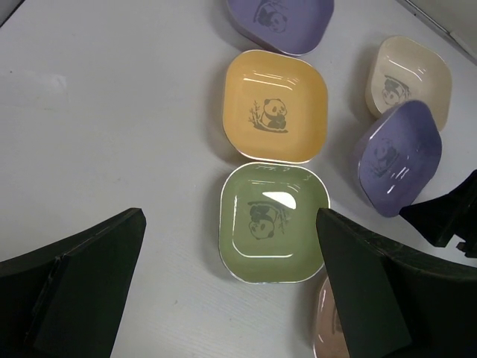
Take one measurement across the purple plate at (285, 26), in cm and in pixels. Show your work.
True size ≈ 12.8 cm
Edges: (236, 27), (326, 27)
Size in the image = 326 − 236 = 90 px
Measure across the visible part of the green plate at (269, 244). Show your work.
True size ≈ 14.5 cm
Edges: (270, 282), (277, 165)
Size in the image = √((277 − 270)² + (282 − 165)²) = 117 px
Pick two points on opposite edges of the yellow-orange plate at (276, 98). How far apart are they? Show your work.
True size ≈ 13.9 cm
Edges: (224, 102), (327, 111)
Size in the image = √((327 − 224)² + (111 − 102)²) = 103 px
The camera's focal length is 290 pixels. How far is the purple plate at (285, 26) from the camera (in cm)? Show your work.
Distance from the camera = focal length × true size ÷ size in the image = 290 × 12.8 ÷ 90 = 41.2 cm
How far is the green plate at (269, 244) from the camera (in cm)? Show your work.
Distance from the camera = focal length × true size ÷ size in the image = 290 × 14.5 ÷ 117 = 35.9 cm
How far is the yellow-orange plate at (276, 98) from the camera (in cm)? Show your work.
Distance from the camera = focal length × true size ÷ size in the image = 290 × 13.9 ÷ 103 = 39.1 cm
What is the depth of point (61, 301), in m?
0.082
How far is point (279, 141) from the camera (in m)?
0.397
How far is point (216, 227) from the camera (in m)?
0.363
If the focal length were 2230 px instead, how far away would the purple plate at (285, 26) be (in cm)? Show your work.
Distance from the camera = focal length × true size ÷ size in the image = 2230 × 12.8 ÷ 90 = 317.2 cm
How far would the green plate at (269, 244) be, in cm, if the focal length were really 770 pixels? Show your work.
Distance from the camera = focal length × true size ÷ size in the image = 770 × 14.5 ÷ 117 = 95.4 cm
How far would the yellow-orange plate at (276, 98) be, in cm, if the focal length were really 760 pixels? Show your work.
Distance from the camera = focal length × true size ÷ size in the image = 760 × 13.9 ÷ 103 = 102.6 cm
